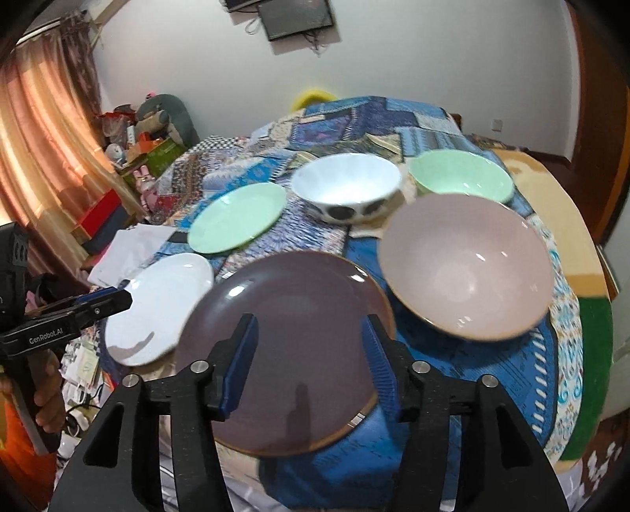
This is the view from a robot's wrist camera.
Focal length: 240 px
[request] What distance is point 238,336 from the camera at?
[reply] approx. 4 inches
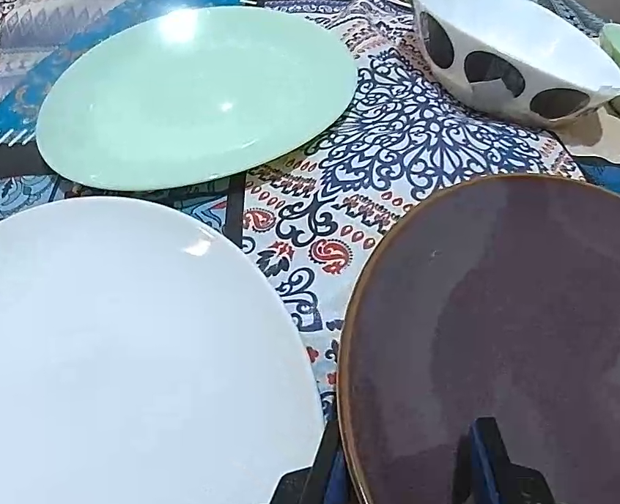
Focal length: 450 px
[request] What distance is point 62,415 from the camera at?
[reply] approx. 5 inches
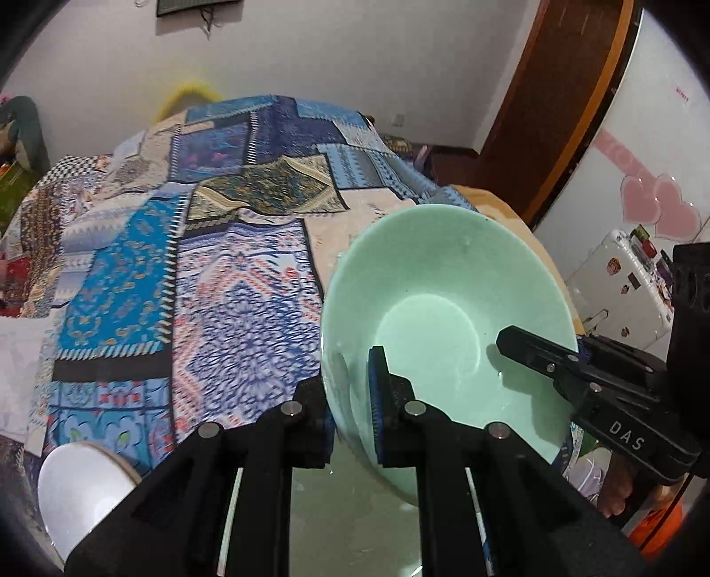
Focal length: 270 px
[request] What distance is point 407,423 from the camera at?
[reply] approx. 3 inches
